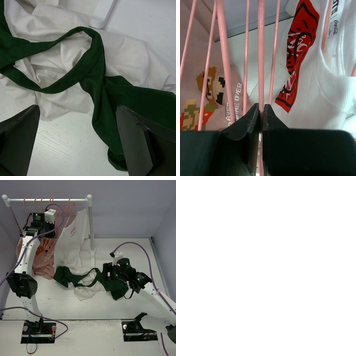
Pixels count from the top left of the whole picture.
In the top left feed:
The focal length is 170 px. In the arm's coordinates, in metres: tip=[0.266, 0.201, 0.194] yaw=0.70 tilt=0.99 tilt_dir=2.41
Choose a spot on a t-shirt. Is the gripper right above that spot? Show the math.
T-shirt: pixel (66, 65)
Going straight down, the gripper lands at: (94, 106)
Error right in the picture ≈ -0.048 m
Error up in the picture ≈ 0.072 m
Picture right, in the arm's axes = (cos(yaw), sin(yaw)) = (cos(0.70), sin(0.70)) = (0.765, 0.644)
Picture up, in the arm's axes = (-sin(yaw), cos(yaw)) = (-0.644, 0.765)
Move = error right × picture right + error up × picture up = -0.048 × (0.765, 0.644) + 0.072 × (-0.644, 0.765) = (-0.083, 0.024) m
New position = tip + move = (0.266, 0.201) + (-0.083, 0.024) = (0.183, 0.225) m
Distance to move = √((-0.083)² + 0.024²) = 0.086 m
Lined up (within 0.02 m)? 0.086 ≥ 0.02, so no
